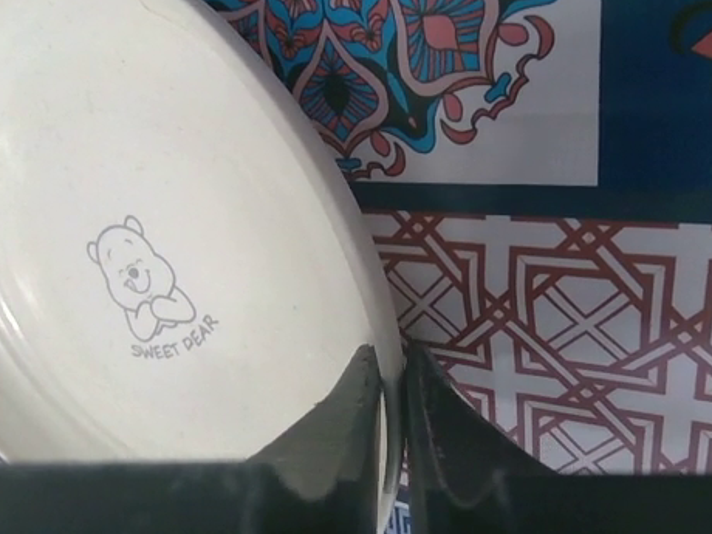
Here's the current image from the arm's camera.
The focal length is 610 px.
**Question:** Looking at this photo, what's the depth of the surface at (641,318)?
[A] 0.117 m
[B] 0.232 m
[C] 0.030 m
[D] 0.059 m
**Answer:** A

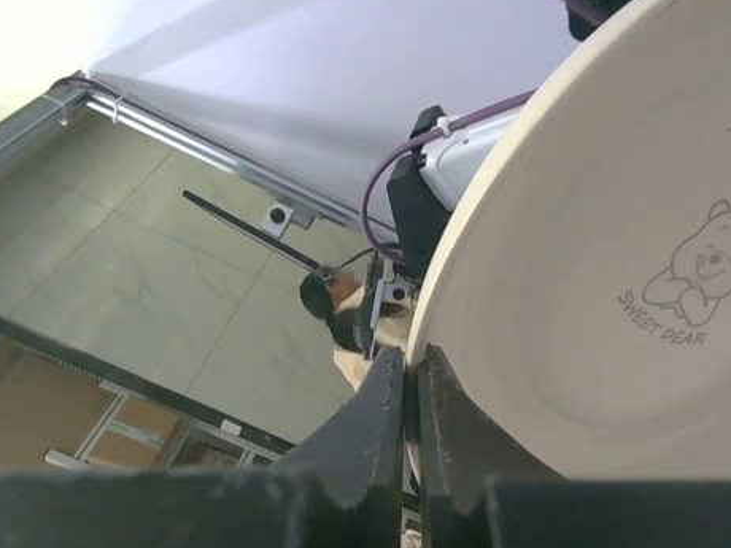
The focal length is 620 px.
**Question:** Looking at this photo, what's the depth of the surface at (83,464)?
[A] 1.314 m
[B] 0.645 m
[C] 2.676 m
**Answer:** C

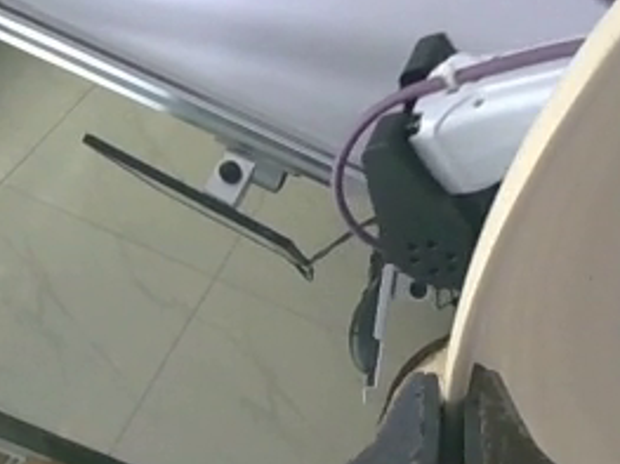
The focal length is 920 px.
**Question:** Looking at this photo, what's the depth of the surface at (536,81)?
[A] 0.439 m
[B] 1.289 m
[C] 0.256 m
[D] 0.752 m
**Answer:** A

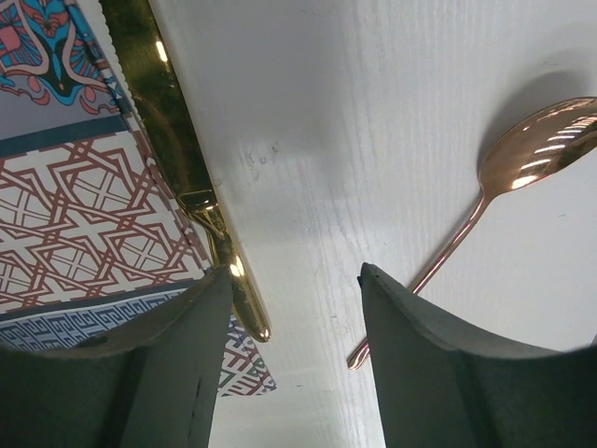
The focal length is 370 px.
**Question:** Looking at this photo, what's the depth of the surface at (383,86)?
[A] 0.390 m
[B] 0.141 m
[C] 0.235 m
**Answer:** B

